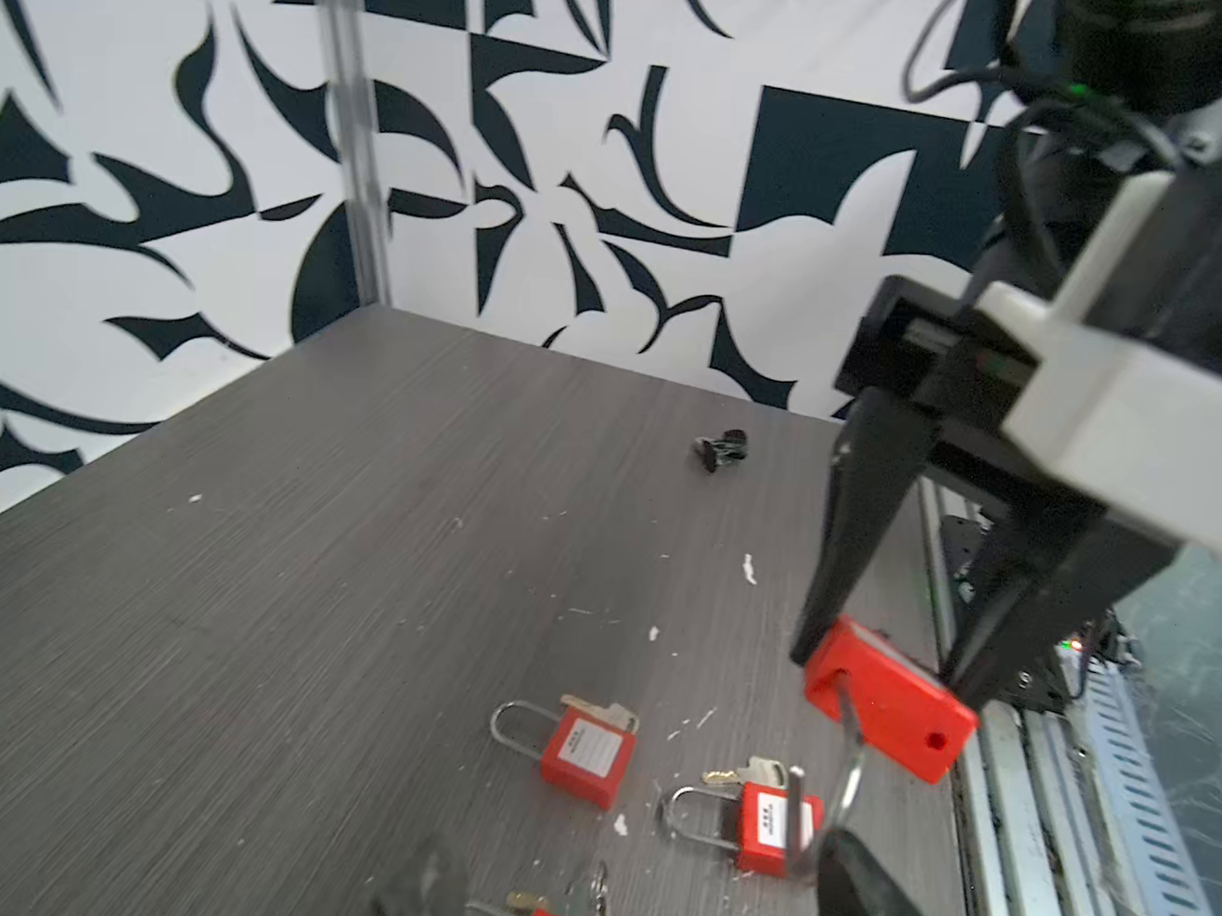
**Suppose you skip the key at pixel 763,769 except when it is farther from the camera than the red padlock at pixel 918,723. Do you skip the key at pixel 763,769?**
no

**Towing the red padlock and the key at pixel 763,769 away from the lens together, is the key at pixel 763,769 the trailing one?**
no

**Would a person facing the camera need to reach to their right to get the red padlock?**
no

